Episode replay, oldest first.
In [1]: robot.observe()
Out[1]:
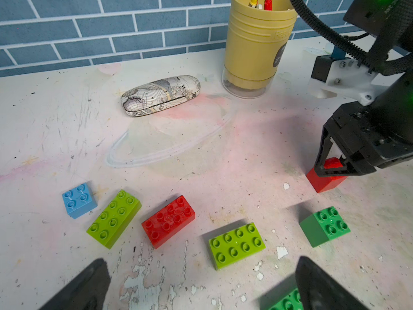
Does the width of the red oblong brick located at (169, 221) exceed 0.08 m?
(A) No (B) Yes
A
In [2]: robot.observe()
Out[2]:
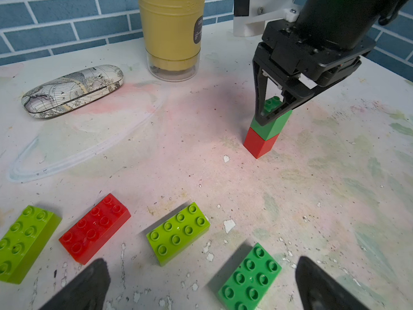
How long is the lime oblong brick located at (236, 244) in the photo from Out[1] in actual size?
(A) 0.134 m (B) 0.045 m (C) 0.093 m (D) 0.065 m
D
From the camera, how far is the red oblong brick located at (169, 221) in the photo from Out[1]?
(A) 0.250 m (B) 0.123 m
A
